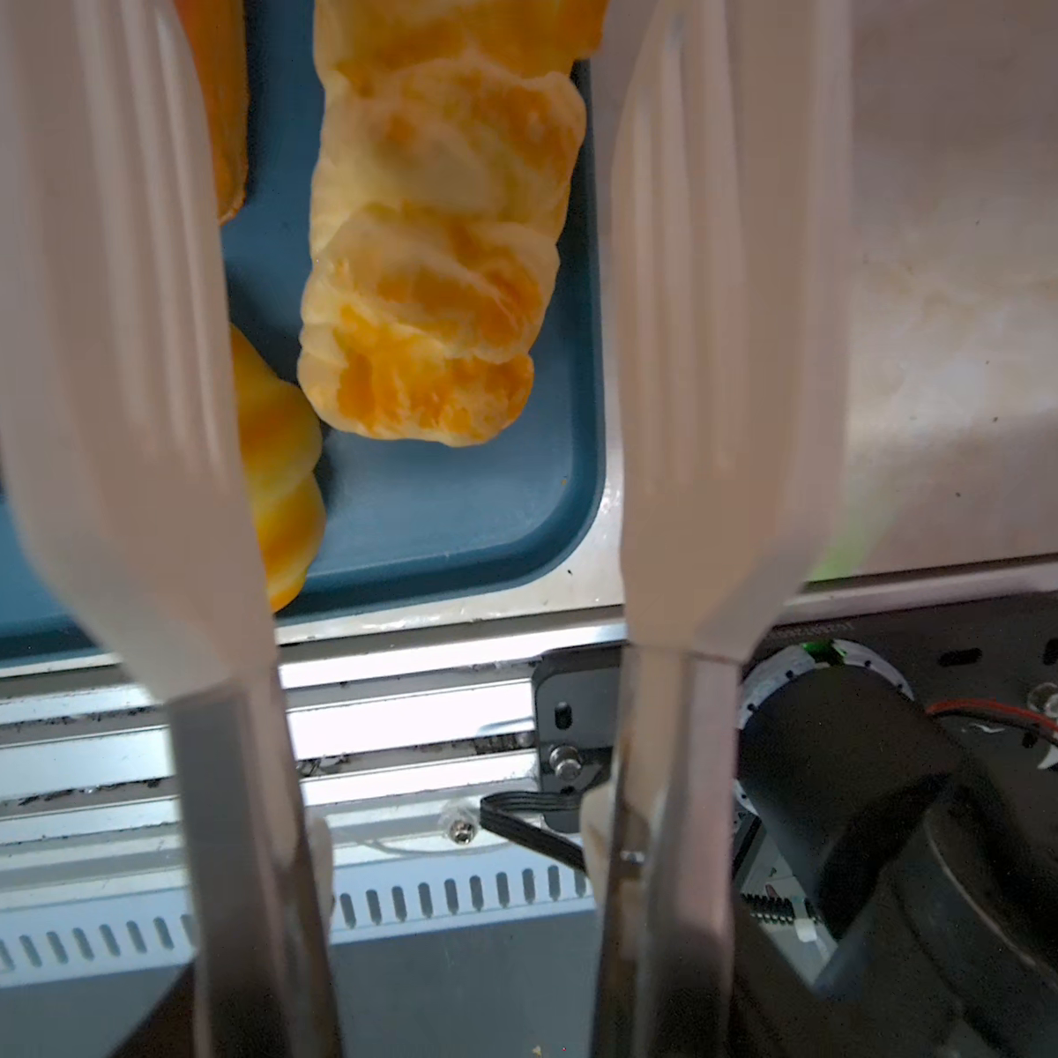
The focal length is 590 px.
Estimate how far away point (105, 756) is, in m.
0.219
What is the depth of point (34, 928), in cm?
24.0
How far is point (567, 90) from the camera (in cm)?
12.3
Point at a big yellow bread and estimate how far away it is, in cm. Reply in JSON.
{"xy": [452, 130], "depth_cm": 11.8}
